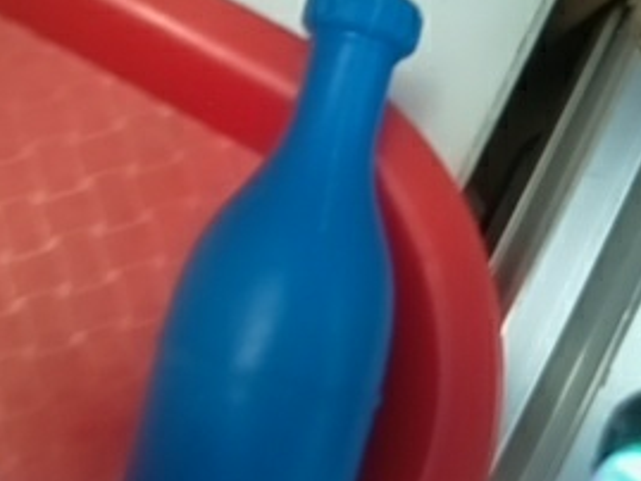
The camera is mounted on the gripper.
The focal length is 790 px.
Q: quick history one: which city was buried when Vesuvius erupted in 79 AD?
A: Pompeii was buried by the eruption, along with nearby towns such as Herculaneum.
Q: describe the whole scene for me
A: A blue bottle-shaped object lies in a red tray with a rounded raised rim and a faint crisscross pattern on its base. A white surface is behind the tray, and a silver metal rail runs diagonally along the right side. A dark object with a bright teal patch is partly in view at the lower right edge, and the picture is a bit blurry.
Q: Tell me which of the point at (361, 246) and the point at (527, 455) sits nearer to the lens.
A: The point at (361, 246), it seems.
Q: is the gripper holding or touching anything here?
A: No gripper is clearly visible, so I can't see it holding or touching anything.
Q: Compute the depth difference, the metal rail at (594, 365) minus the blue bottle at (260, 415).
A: The metal rail at (594, 365) sits 2.9 cm further back.
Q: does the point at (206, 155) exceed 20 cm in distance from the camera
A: No.
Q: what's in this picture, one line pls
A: A slightly blurry close-up of a blue bottle-shaped object lying in a red tray beside a silver metal rail.
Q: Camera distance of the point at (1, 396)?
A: Around 13.1 cm.
